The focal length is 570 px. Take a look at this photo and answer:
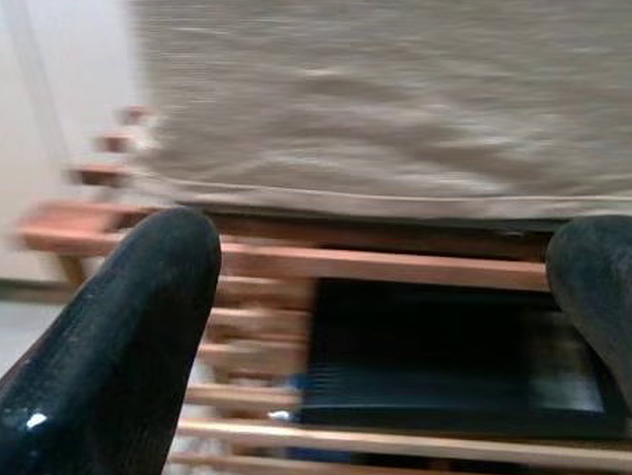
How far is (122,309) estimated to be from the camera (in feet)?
0.227

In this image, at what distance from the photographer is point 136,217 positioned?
14.60 inches

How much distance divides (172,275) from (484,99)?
0.242 metres

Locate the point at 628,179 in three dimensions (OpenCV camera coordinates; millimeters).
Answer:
(175, -32, 303)

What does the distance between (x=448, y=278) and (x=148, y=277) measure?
28.4cm

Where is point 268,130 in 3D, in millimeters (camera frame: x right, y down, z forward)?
(-26, -60, 312)

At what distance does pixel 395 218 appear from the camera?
0.333m

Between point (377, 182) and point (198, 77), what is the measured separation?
0.372 feet

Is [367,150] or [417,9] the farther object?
[367,150]

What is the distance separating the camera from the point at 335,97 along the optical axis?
29.4 centimetres

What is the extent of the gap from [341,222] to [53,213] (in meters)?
0.190

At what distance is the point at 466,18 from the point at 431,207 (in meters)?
0.108

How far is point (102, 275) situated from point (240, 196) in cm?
26.8

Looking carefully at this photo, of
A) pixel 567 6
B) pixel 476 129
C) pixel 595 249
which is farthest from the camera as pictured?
pixel 476 129

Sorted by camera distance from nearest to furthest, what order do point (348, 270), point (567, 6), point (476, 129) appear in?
point (567, 6) → point (476, 129) → point (348, 270)

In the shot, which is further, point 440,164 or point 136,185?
point 136,185

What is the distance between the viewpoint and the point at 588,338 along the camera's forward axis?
92 mm

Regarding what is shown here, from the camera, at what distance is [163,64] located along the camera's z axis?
0.992ft

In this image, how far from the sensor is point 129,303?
0.231 ft

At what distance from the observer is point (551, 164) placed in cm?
30.1

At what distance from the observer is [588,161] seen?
0.299m

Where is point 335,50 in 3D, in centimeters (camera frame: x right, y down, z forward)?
(1.0, -9.4, 27.9)
